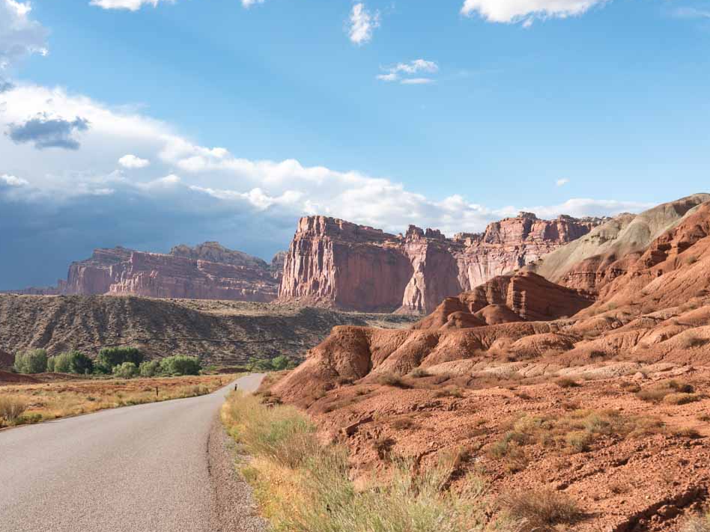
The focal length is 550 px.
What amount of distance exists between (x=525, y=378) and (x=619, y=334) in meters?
7.83

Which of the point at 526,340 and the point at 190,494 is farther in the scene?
the point at 526,340

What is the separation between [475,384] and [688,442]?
18.6m

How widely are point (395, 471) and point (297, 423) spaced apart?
34.6ft

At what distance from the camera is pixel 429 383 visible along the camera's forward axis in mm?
32283

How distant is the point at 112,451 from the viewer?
659 inches

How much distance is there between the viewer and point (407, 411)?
71.1 feet

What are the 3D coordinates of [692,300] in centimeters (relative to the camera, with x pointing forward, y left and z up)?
(4429, -2828, -291)

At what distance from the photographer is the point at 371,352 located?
4774cm

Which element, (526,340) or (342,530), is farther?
(526,340)

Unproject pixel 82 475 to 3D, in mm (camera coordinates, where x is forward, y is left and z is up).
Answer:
(13192, 6441, -4975)

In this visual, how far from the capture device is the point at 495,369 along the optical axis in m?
34.5

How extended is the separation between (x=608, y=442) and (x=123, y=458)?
42.1 ft

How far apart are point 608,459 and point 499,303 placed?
67353mm

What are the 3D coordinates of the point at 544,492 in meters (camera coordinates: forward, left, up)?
(9.43, -3.35, -4.02)

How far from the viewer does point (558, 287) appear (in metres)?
78.3

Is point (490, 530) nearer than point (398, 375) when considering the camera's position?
Yes

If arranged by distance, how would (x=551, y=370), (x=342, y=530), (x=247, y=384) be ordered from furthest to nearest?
1. (x=247, y=384)
2. (x=551, y=370)
3. (x=342, y=530)

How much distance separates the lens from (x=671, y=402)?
54.8ft

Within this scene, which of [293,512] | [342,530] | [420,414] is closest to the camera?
[342,530]

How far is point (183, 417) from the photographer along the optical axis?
2870 centimetres

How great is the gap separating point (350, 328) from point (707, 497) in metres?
42.8

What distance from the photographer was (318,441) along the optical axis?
19.4 m
